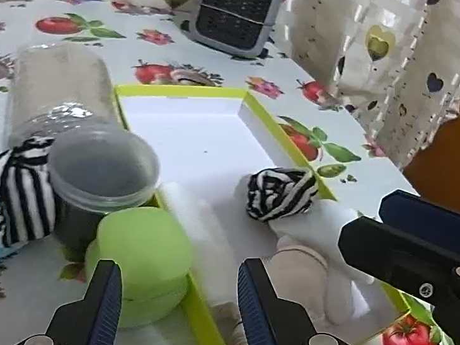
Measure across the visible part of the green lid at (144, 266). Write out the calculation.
Actual size: about 6.4 cm
Opposite edges: (109, 214), (173, 310)
Apparent size = sqrt((173 - 109)^2 + (310 - 214)^2) = 115 px
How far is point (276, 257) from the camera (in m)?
0.240
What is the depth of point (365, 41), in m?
0.681
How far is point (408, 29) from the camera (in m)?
0.698
